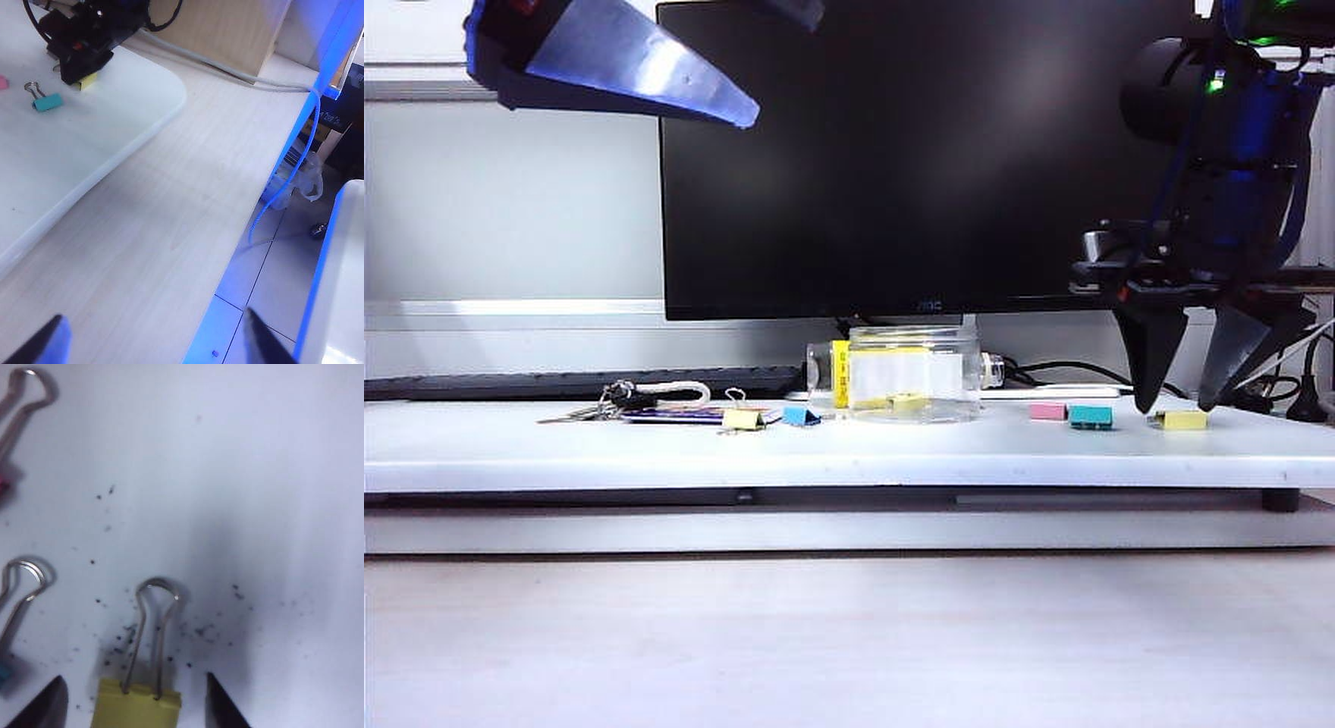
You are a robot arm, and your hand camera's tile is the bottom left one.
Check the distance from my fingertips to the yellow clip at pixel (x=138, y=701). 1.4 cm from the fingertips.
